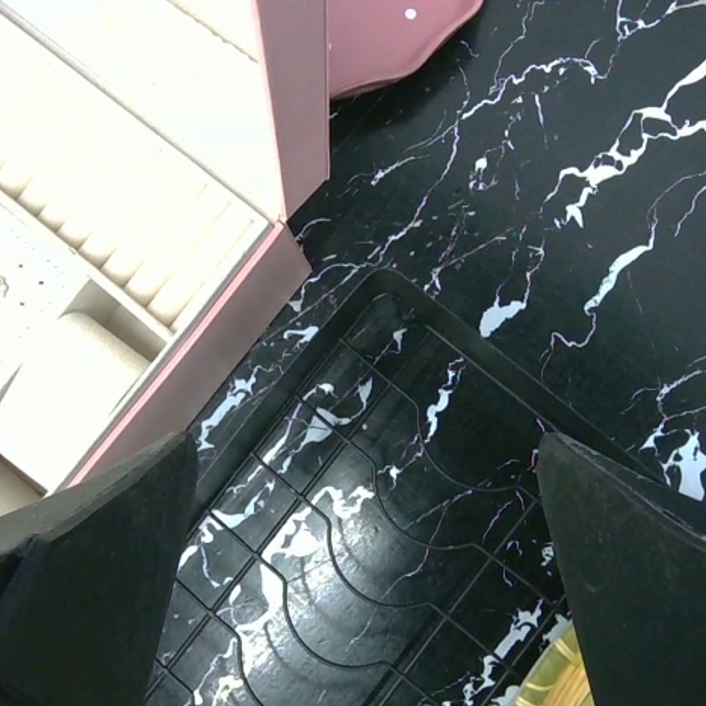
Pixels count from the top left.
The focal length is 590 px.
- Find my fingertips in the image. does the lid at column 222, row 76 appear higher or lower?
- The lid at column 222, row 76 is higher in the image.
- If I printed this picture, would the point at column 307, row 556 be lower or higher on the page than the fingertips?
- The point at column 307, row 556 is lower in the picture.
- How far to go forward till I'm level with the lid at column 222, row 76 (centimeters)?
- About 13.1 centimeters, forward only.
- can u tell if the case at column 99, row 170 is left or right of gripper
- Left, that's it.
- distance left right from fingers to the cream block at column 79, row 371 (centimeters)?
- I'd say 11.8 centimeters to the left.
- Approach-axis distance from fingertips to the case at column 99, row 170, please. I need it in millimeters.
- Around 156 millimeters to go.
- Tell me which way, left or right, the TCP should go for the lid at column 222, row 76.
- My answer: left.
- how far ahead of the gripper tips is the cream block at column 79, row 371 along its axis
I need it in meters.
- Looks like 0.074 meters.
